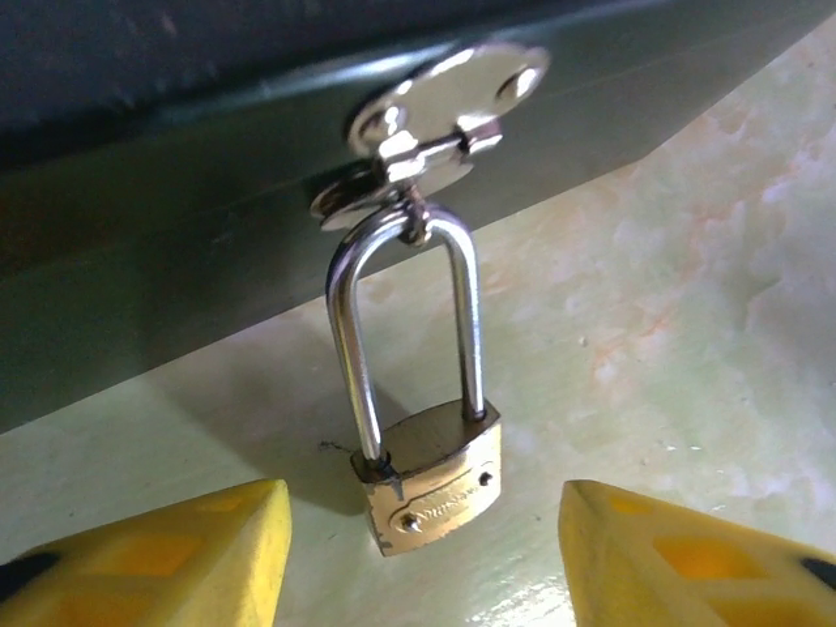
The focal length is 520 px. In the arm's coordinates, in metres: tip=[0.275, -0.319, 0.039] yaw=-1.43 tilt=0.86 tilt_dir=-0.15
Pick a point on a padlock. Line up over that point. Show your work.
Padlock: pixel (427, 477)
Spot straight below the gripper: (423, 473)
Error right in the picture ≈ 0.001 m
Error up in the picture ≈ -0.001 m
Picture right, in the arm's axes = (cos(yaw), sin(yaw)) = (cos(-1.43), sin(-1.43)) = (0.140, -0.990)
Picture up, in the arm's axes = (-sin(yaw), cos(yaw)) = (0.990, 0.140)
Move = error right × picture right + error up × picture up = 0.001 × (0.140, -0.990) + (-0.001) × (0.990, 0.140) = (-0.001, -0.001) m
New position = tip + move = (0.275, -0.319) + (-0.001, -0.001) = (0.274, -0.320) m
Length of the move = √((-0.001)² + (-0.001)²) = 0.001 m
Already lined up (within 0.02 m)? 0.001 < 0.02, so yes
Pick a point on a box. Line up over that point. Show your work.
Box: pixel (156, 263)
Spot straight below the gripper: (423, 473)
Error right in the picture ≈ -0.043 m
Error up in the picture ≈ 0.023 m
Picture right, in the arm's axes = (cos(yaw), sin(yaw)) = (cos(-1.43), sin(-1.43)) = (0.140, -0.990)
Picture up, in the arm's axes = (-sin(yaw), cos(yaw)) = (0.990, 0.140)
Move = error right × picture right + error up × picture up = -0.043 × (0.140, -0.990) + 0.023 × (0.990, 0.140) = (0.017, 0.046) m
New position = tip + move = (0.275, -0.319) + (0.017, 0.046) = (0.292, -0.273) m
Length of the move = √(0.017² + 0.046²) = 0.049 m
Already lined up (within 0.02 m)? 0.049 ≥ 0.02, so no
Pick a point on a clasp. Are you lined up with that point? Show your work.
Clasp: pixel (438, 118)
Spot straight below the gripper: (423, 473)
Error right in the picture ≈ -0.015 m (measured parallel to the ground, though from here the point appears right of the landing spot)
Error up in the picture ≈ 0.034 m
Picture right, in the arm's axes = (cos(yaw), sin(yaw)) = (cos(-1.43), sin(-1.43)) = (0.140, -0.990)
Picture up, in the arm's axes = (-sin(yaw), cos(yaw)) = (0.990, 0.140)
Move = error right × picture right + error up × picture up = -0.015 × (0.140, -0.990) + 0.034 × (0.990, 0.140) = (0.032, 0.020) m
New position = tip + move = (0.275, -0.319) + (0.032, 0.020) = (0.307, -0.299) m
Length of the move = √(0.032² + 0.020²) = 0.038 m
Lined up (within 0.02 m)? 0.038 ≥ 0.02, so no
